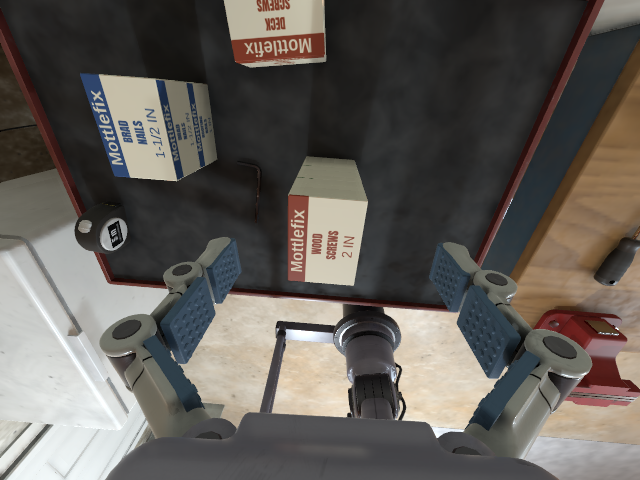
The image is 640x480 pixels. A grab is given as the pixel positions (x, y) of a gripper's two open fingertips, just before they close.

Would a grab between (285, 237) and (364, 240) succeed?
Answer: Yes

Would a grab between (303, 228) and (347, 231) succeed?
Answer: No

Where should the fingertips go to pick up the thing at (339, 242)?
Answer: [[283, 227], [367, 233]]

